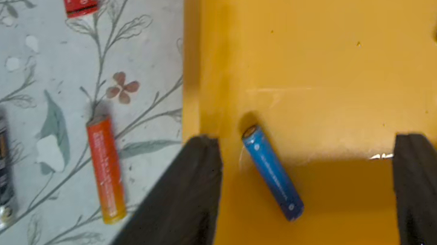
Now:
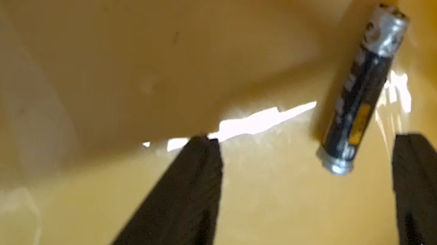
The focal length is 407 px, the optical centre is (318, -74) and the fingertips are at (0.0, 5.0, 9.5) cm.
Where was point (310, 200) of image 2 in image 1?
[432, 65]
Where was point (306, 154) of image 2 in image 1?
[435, 35]
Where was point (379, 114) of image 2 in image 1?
out of view
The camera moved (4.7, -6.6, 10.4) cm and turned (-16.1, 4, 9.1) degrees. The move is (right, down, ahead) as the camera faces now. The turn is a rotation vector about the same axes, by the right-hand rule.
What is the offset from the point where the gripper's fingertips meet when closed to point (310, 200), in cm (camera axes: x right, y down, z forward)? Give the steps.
In image 1: (432, 65)
Lens distortion: small
With the camera's turn undone = (432, 65) rotated by (16.1, -4, -9.1) degrees = (408, -71)
Parallax in y = -71 - 200 = -271 px
Pixels from centre = -71 - (-74) = 3 px
Depth = (focal length · move down - pixels from centre · move ahead) / parallax = (407 · (-6.6) - 3 · 10.4) / (-271) = (-2686.2 - 31.2) / (-271) = -2717.4 / (-271) = 10.0 cm
Right of the camera ≈ -0.2 cm
Down from the camera ≈ 6.3 cm
From the fingertips = (right, down, depth) - fingertips = (-0.2, 6.3, 10.0) - (0.0, 5.0, 9.5) = (-0.2, 1.3, 0.5) cm
Between the fingers? maybe
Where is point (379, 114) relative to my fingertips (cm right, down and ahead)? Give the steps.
In image 1: out of view, so can't triangulate
Depth ≈ 10.9 cm
Right of the camera ≈ 1.7 cm
Down from the camera ≈ 4.7 cm
From the fingertips = (right, down, depth) - fingertips = (1.7, 4.7, 10.9) - (0.0, 5.0, 9.5) = (1.7, -0.3, 1.4) cm
Between the fingers? maybe
